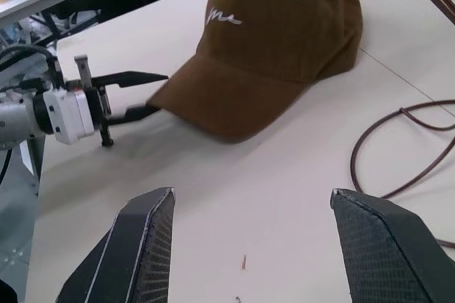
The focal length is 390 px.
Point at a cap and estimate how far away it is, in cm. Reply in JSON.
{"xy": [283, 19], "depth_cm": 41.3}
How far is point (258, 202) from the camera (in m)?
0.343
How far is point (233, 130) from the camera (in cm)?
40.7
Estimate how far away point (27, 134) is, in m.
0.406
